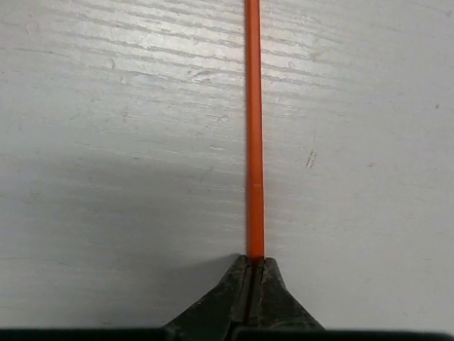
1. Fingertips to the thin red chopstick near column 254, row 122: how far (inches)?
roughly 2.1 inches
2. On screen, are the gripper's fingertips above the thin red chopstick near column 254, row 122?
no
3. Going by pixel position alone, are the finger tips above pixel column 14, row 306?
yes
